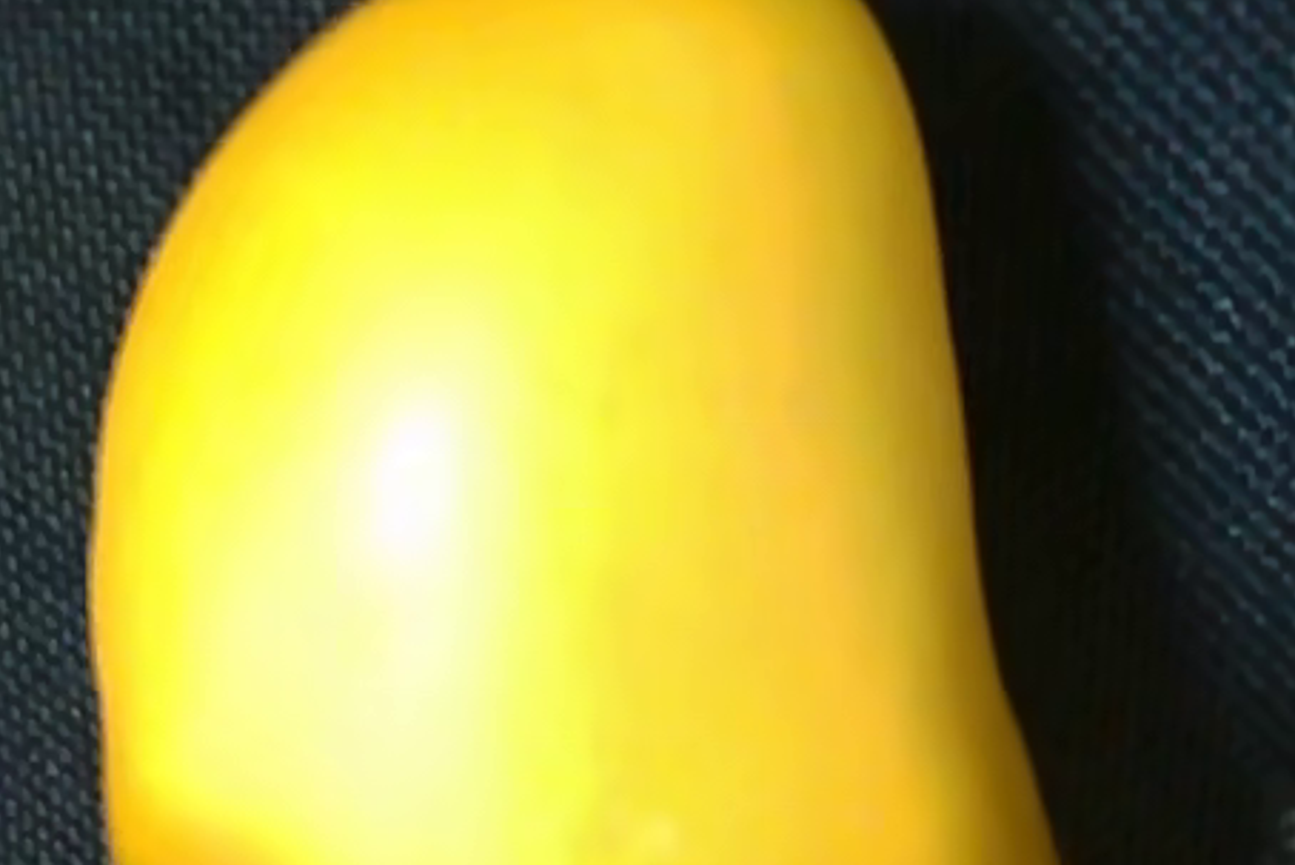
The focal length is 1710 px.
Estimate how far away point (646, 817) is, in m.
0.10
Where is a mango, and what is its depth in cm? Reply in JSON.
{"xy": [549, 520], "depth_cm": 9.6}
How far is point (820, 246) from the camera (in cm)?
10.1
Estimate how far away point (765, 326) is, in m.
0.10
